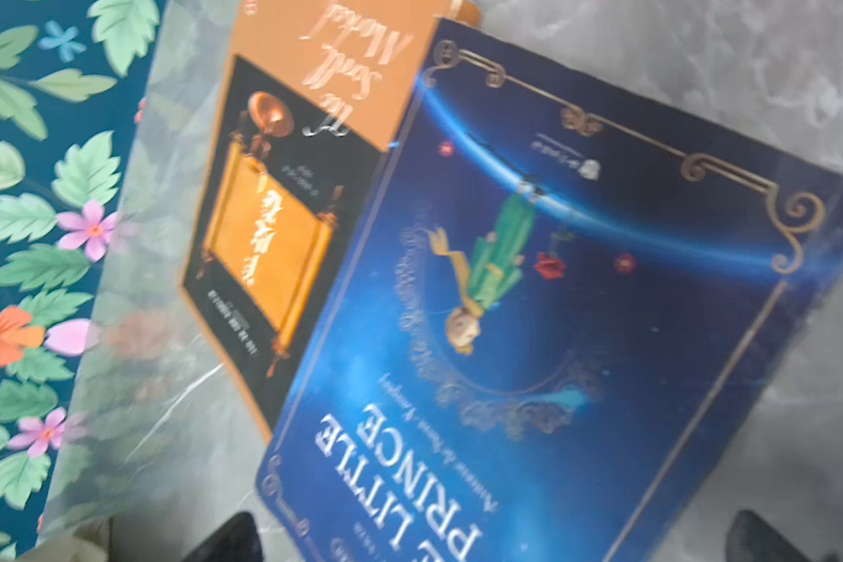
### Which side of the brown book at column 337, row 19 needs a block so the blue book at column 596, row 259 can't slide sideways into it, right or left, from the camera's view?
right

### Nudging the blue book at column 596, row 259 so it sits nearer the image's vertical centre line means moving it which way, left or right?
left

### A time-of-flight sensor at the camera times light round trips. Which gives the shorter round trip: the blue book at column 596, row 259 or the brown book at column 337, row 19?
the blue book

